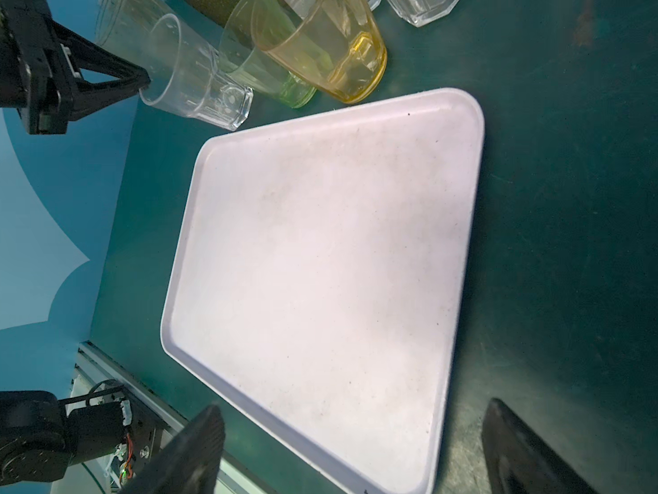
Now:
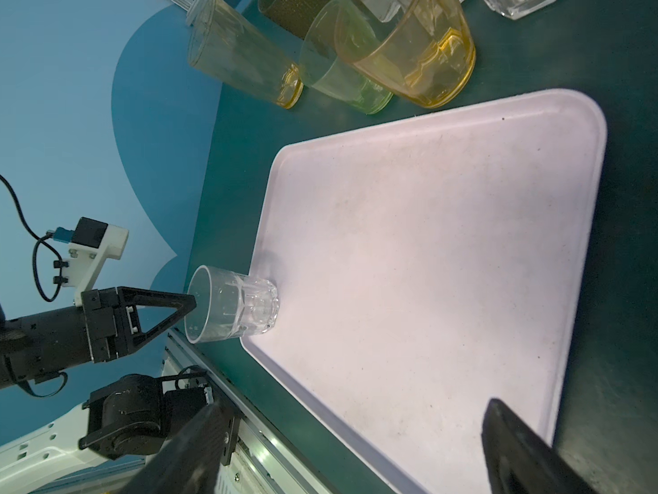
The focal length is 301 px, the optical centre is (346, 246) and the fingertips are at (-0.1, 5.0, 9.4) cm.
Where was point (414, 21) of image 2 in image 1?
[324, 15]
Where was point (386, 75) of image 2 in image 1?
[305, 68]
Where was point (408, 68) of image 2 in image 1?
[325, 63]
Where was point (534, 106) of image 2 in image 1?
[432, 103]
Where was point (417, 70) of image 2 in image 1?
[336, 68]
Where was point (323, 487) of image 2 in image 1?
[251, 485]
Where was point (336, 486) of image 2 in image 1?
[263, 480]
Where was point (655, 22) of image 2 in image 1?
[519, 36]
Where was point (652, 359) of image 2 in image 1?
[519, 315]
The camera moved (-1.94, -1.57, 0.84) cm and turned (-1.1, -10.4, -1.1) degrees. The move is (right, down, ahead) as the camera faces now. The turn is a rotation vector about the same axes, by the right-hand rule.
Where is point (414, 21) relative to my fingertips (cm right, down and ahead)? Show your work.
Match in image 1: (324, 15)
Lens distortion: small
With the camera's turn undone = (324, 15) rotated by (1.1, 10.4, 1.1) degrees = (383, 5)
Disparity in x = 383 - 414 = -31 px
Pixels from centre = 383 - 346 = 37 px
Depth = (focal length * move right - pixels from centre * move ahead) / disparity = (301 * (-1.94) - 37 * 0.84) / (-31) = (-583.94 - 31.08) / (-31) = -615.02 / (-31) = 19.8 cm
Right of the camera ≈ 4.5 cm
Down from the camera ≈ -13.9 cm
From the fingertips = (right, down, depth) - fingertips = (4.5, -13.9, 19.8) - (-0.1, 5.0, 9.4) = (4.6, -18.9, 10.4) cm
Between the fingers? no
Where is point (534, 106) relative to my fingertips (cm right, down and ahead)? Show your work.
Match in image 1: (432, 103)
Lens distortion: small
With the camera's turn undone = (432, 103) rotated by (1.1, 10.4, 1.1) degrees = (499, 87)
Disparity in x = 499 - 534 = -35 px
Pixels from centre = 499 - 346 = 153 px
Depth = (focal length * move right - pixels from centre * move ahead) / disparity = (301 * (-1.94) - 153 * 0.84) / (-35) = (-583.94 - 128.52) / (-35) = -712.46 / (-35) = 20.4 cm
Right of the camera ≈ 12.8 cm
Down from the camera ≈ -8.8 cm
From the fingertips = (right, down, depth) - fingertips = (12.8, -8.8, 20.4) - (-0.1, 5.0, 9.4) = (12.9, -13.8, 11.0) cm
Between the fingers? no
